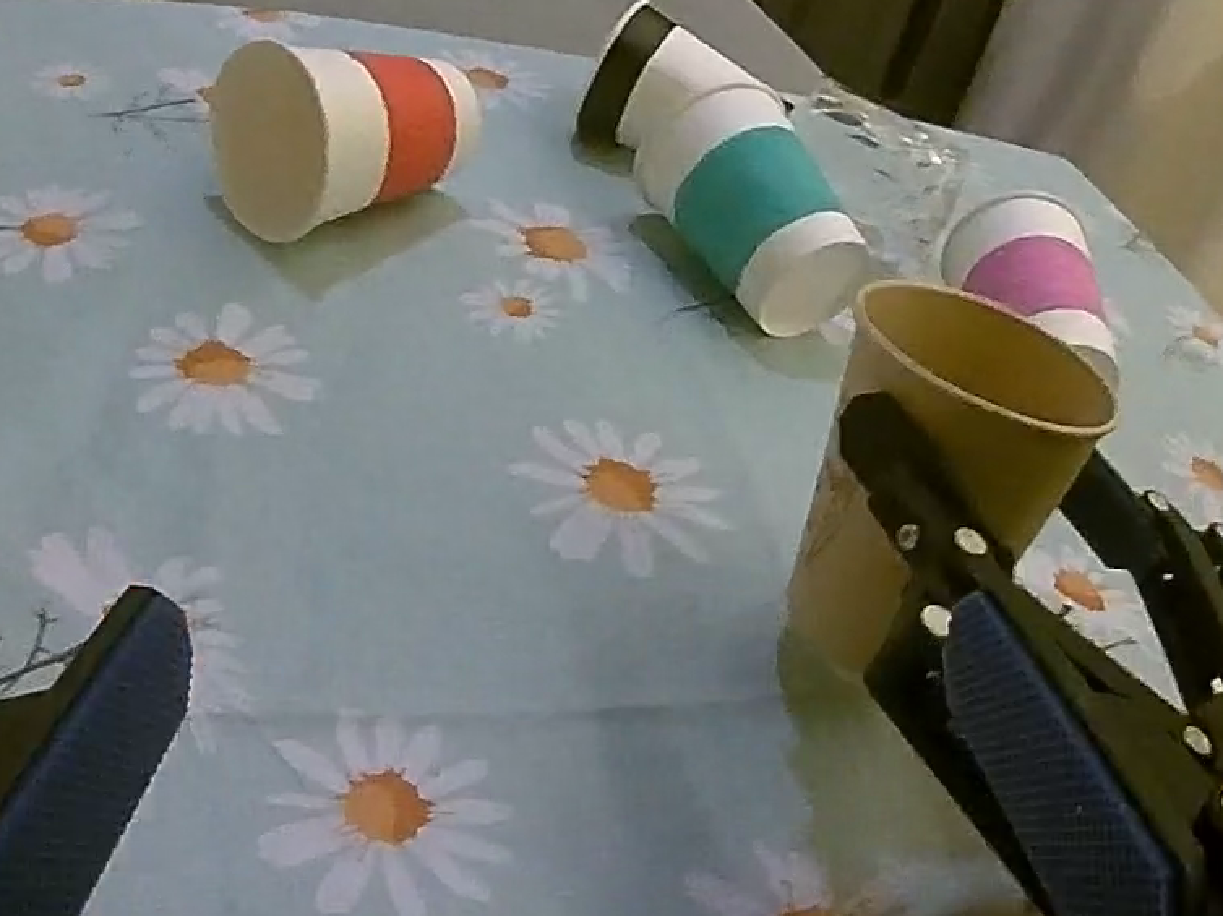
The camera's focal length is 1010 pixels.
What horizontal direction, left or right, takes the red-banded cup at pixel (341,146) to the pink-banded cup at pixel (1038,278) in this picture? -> Right.
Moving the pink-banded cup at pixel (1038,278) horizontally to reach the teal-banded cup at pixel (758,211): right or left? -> Left.
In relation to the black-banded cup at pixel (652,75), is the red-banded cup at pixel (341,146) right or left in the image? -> Left.
